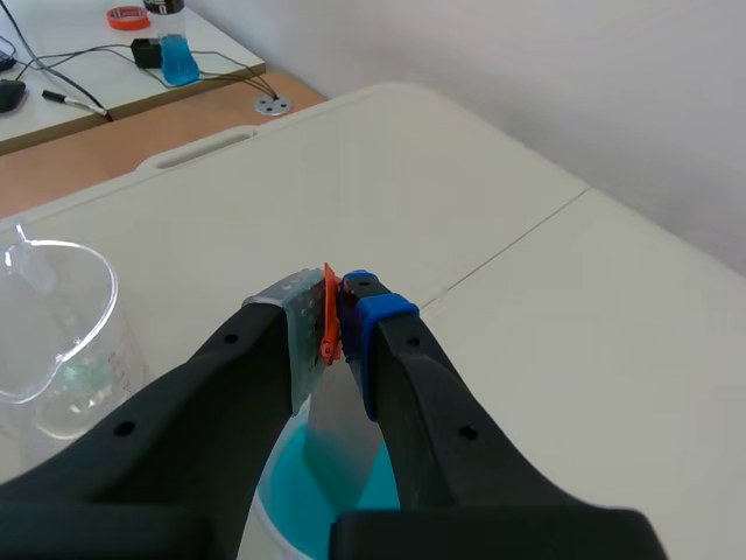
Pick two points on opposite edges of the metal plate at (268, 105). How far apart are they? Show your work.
Real size: about 7.5 cm
Edge pixels: (253, 105), (291, 105)
Size in pixels = 291 - 253 = 38 px
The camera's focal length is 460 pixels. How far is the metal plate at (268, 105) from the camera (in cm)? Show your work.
Distance from the camera = focal length * real size / size in pixels = 460 * 7.5 / 38 = 90.8 cm
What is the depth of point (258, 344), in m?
0.089
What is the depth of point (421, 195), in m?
0.419
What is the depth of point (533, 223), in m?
0.405
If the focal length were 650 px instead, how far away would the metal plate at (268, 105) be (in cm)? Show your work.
Distance from the camera = focal length * real size / size in pixels = 650 * 7.5 / 38 = 128.3 cm
